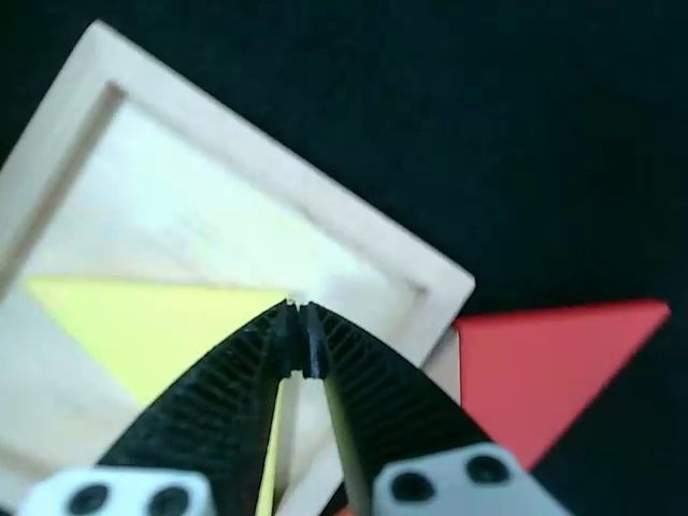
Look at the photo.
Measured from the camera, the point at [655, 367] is 6.4 inches away.
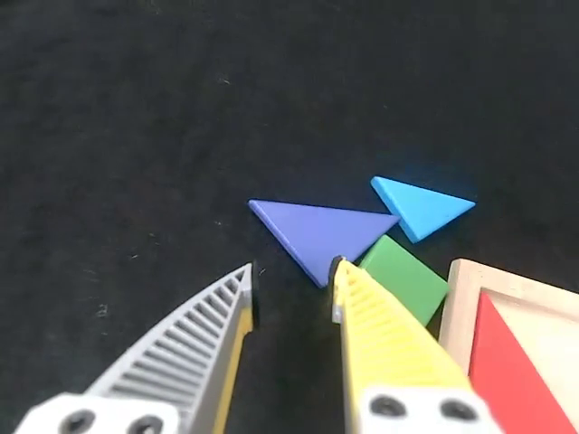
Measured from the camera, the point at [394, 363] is 3.5 inches away.
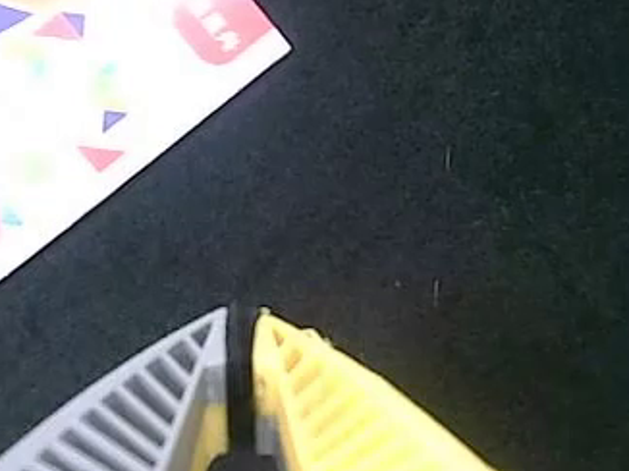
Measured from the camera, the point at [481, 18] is 7.6 inches away.
